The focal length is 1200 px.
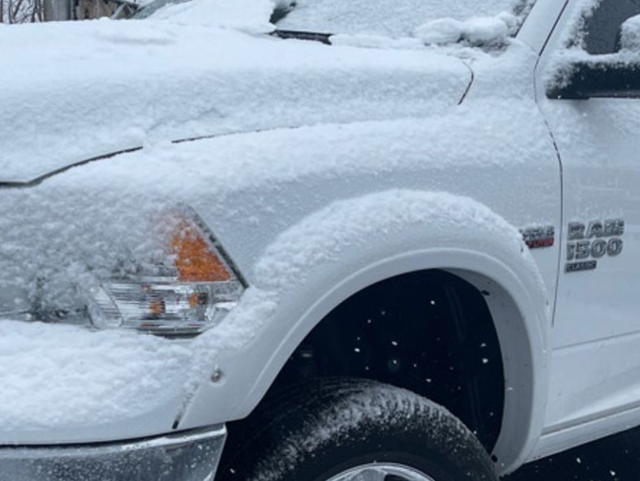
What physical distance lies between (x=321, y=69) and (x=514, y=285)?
1.95 ft

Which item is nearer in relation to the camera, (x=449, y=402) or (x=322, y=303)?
(x=322, y=303)

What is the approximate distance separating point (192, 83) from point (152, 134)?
16 cm

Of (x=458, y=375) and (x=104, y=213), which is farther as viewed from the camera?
(x=458, y=375)

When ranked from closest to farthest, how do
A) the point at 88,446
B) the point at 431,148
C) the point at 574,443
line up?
the point at 88,446 < the point at 431,148 < the point at 574,443

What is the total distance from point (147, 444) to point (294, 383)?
0.45m

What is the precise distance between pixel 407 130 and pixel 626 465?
259 centimetres

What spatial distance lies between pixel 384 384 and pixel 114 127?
71 centimetres

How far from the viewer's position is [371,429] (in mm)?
2133

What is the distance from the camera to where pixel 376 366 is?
2.66m

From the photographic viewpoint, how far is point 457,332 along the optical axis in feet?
8.65

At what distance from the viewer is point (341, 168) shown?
2.18m

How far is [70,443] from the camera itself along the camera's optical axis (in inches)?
70.9

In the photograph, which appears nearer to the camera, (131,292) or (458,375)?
(131,292)

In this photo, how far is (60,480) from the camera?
5.90 feet

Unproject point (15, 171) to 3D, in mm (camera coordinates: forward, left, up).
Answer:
(1894, 477, 107)

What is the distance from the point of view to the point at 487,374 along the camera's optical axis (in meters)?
2.67

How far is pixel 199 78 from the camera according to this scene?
2.17 metres

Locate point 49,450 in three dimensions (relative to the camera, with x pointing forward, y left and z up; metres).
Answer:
(1.80, 0.41, -0.32)

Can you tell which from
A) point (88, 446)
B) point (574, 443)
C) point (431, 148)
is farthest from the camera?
point (574, 443)

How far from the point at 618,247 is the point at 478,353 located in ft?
1.53

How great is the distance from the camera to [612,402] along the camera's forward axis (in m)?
2.96

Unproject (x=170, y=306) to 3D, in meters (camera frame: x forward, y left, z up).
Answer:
(1.88, 0.23, -0.10)
